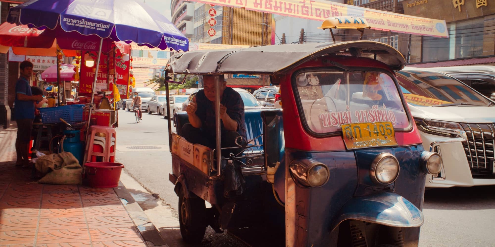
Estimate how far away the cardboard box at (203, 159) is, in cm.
366.6
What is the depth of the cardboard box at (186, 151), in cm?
422.7
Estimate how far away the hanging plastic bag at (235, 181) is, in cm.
343.4
